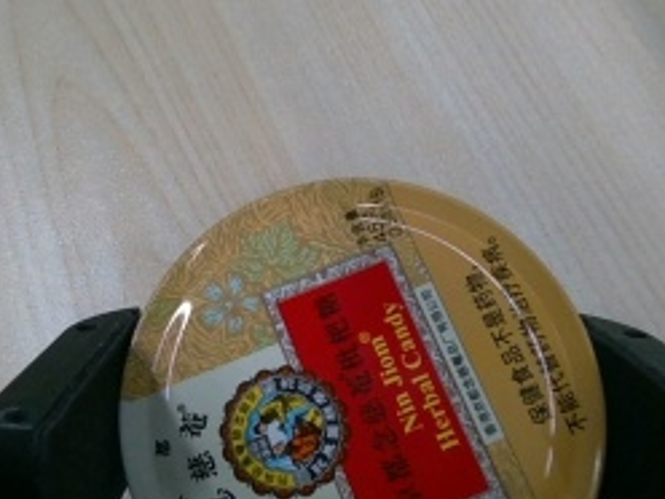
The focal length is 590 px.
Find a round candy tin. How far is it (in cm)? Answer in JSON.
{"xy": [366, 401], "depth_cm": 7.2}
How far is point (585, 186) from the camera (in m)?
0.115
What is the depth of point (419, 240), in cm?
7.6
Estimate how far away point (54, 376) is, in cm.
7.1
